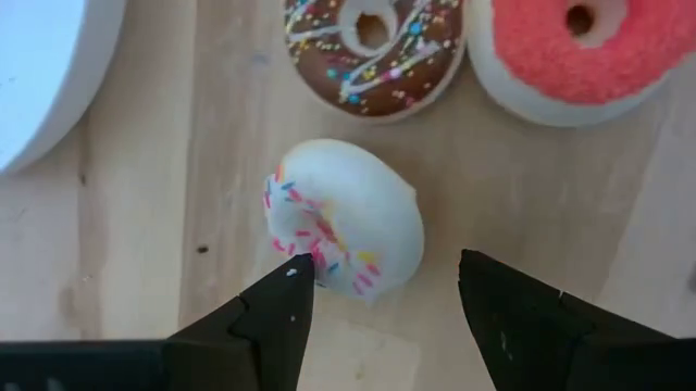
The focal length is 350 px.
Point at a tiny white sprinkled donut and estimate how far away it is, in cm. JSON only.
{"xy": [343, 218], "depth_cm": 9.9}
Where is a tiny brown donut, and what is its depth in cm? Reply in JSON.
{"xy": [375, 45], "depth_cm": 9.6}
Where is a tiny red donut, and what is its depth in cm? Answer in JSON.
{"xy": [576, 49], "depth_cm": 7.8}
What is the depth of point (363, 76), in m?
0.09
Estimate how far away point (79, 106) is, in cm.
12.1
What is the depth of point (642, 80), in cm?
7.7
